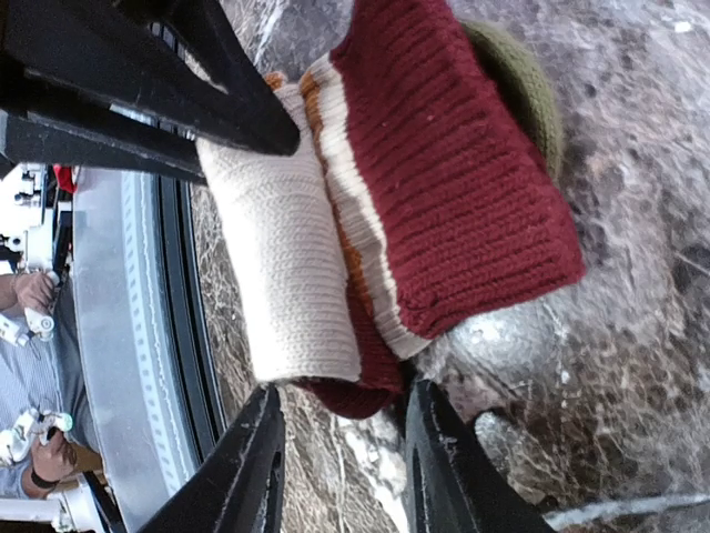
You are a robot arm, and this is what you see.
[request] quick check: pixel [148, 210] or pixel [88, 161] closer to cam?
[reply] Pixel [88, 161].
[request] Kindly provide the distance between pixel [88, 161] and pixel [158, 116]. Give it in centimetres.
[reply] 2.7 cm.
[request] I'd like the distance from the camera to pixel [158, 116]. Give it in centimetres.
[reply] 7.4 cm.
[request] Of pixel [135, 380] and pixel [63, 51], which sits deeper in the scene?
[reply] Pixel [135, 380].
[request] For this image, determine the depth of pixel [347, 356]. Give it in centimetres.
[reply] 7.8 cm.
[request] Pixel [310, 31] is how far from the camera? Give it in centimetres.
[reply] 11.9 cm.
